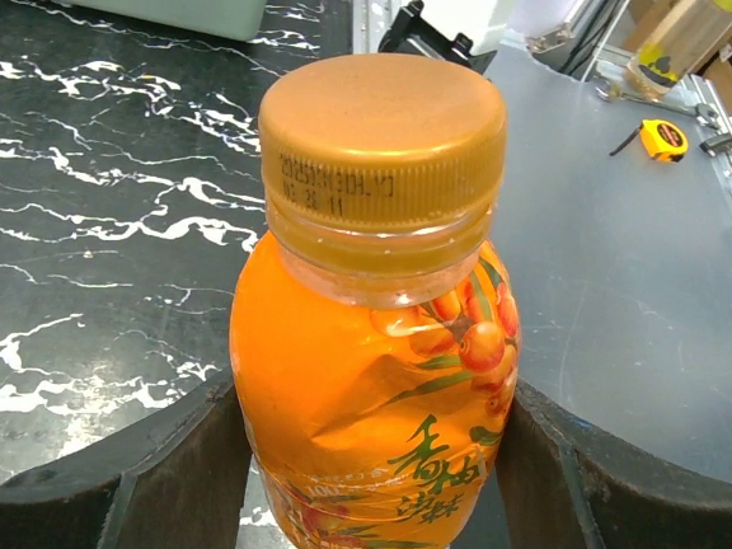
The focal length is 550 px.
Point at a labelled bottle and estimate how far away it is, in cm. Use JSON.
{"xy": [653, 75], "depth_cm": 74.3}
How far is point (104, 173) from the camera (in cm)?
42.8
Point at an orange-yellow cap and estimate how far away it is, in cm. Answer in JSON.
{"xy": [384, 121], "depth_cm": 7.9}
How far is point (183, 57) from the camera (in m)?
0.519
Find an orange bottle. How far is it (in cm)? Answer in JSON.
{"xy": [376, 329], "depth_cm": 9.3}
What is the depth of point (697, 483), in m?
0.071
